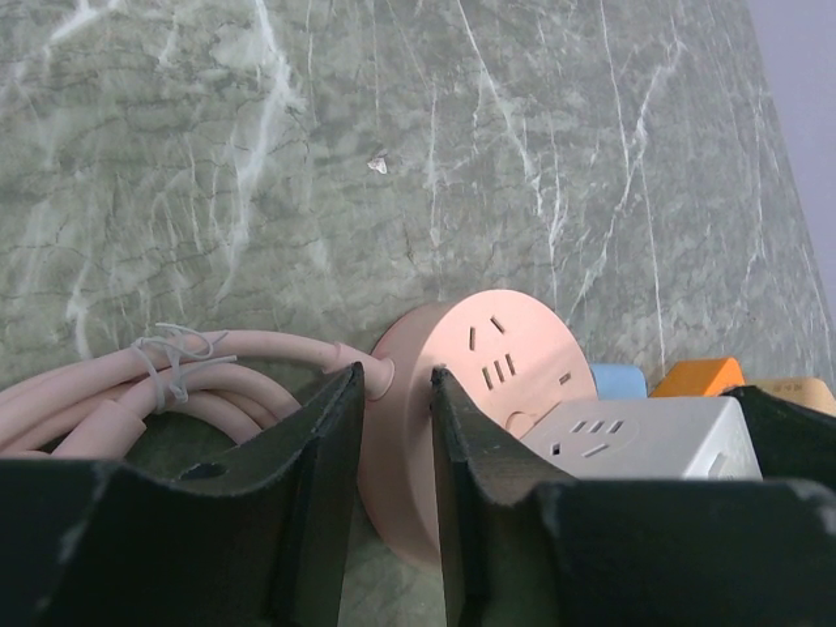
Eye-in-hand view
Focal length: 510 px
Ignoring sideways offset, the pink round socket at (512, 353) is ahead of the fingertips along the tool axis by 2.3 cm.
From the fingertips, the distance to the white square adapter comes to 7.3 cm.
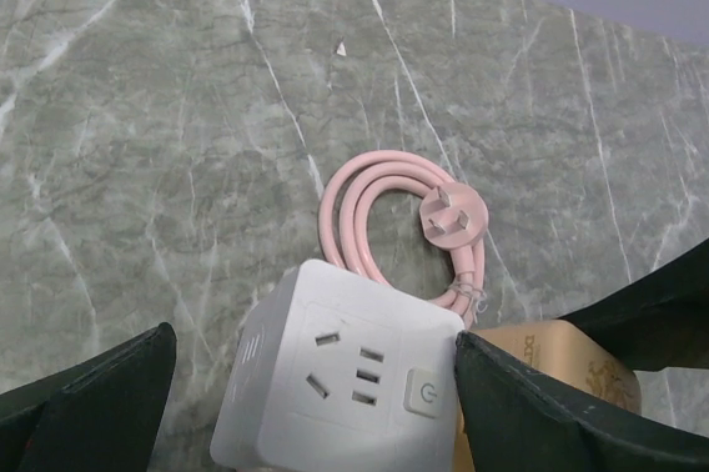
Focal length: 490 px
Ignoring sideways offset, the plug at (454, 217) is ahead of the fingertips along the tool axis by 11.5 cm.
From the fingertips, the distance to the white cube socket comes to 2.3 cm.
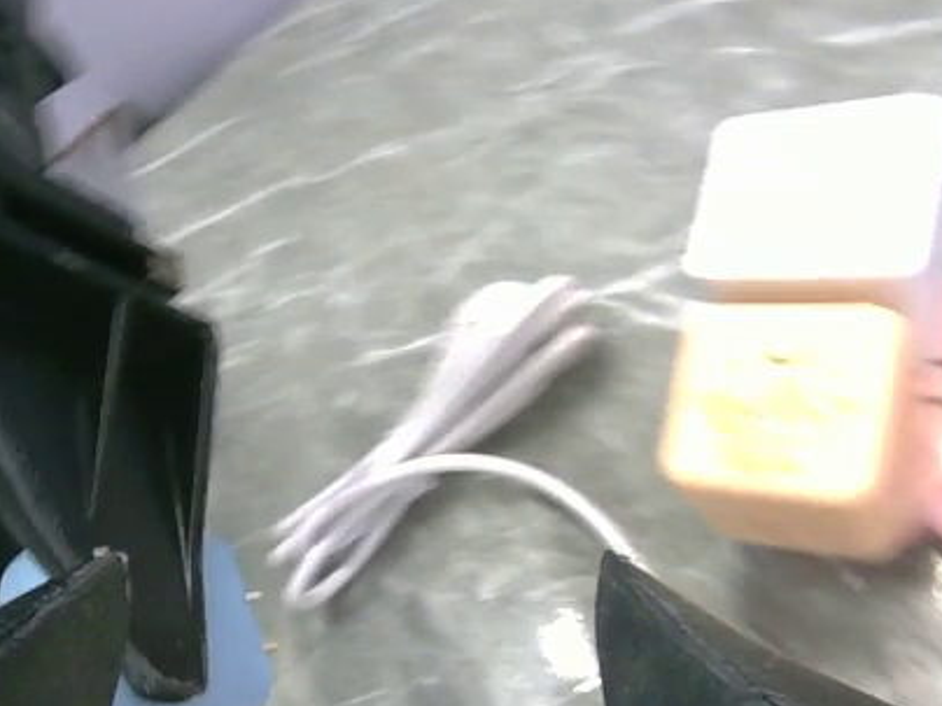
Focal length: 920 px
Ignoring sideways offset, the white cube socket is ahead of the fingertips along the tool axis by 14.1 cm.
